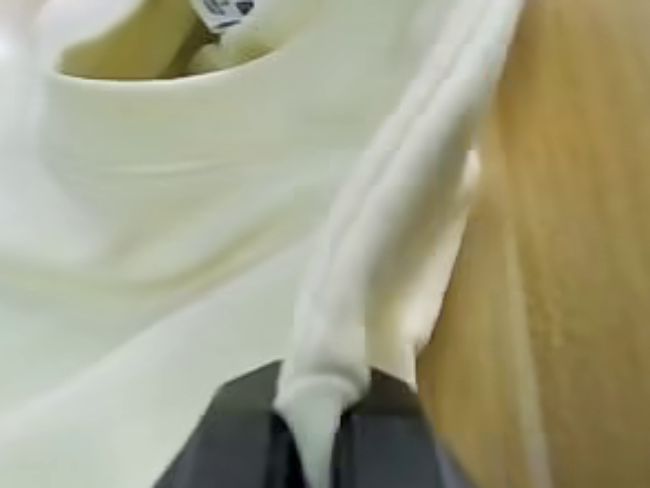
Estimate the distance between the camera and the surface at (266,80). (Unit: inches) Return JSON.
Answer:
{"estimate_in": 6.3}
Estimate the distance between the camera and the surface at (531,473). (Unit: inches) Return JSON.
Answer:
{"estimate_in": 4.2}
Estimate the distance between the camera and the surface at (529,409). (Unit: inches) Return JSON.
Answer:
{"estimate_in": 4.4}
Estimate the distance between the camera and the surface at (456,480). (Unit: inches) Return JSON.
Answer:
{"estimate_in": 2.5}
